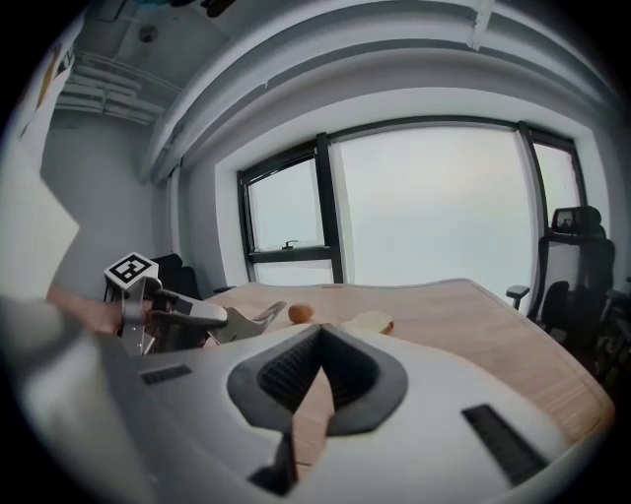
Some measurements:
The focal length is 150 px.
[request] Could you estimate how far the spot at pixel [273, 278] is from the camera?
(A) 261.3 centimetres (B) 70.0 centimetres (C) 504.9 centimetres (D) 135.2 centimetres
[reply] D
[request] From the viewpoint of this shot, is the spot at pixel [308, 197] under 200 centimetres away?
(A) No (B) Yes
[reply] B
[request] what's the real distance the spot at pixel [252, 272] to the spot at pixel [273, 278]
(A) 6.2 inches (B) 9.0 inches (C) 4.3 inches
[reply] B
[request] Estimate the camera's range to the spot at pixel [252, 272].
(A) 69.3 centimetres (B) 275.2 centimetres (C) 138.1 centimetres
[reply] C
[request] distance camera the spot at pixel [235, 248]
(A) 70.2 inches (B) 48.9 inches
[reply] B
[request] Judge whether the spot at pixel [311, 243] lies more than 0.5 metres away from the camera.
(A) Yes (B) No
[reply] A
